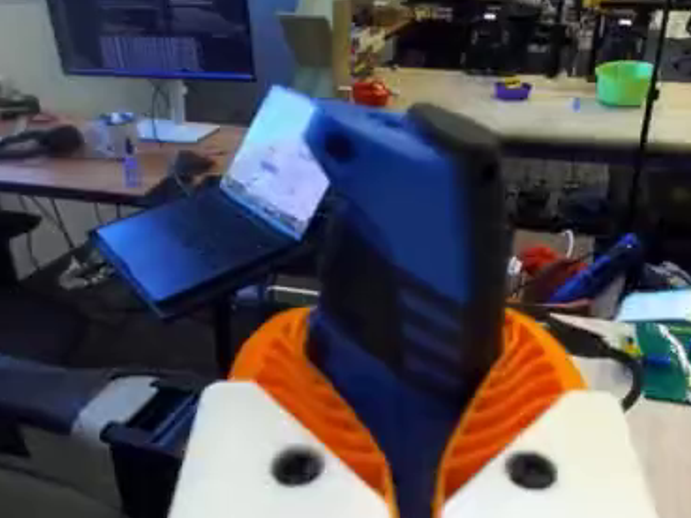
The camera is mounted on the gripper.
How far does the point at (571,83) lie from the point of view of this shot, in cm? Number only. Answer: 267
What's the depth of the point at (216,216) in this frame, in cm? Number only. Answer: 121
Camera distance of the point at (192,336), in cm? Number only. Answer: 239
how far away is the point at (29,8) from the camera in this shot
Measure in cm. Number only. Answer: 253
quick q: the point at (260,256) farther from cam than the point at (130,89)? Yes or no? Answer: No
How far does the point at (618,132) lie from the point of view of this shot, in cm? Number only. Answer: 204
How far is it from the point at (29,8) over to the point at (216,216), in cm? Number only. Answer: 179
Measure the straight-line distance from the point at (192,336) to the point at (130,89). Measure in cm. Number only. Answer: 122
